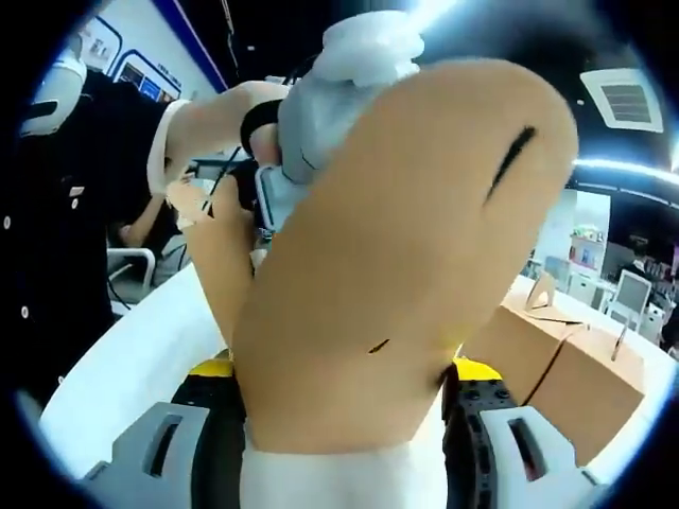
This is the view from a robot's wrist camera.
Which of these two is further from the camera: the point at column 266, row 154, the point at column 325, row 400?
point at column 266, row 154
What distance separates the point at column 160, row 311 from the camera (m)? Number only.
0.192
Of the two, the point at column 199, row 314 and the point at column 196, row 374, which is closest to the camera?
point at column 196, row 374
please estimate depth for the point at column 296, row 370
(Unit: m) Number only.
0.065
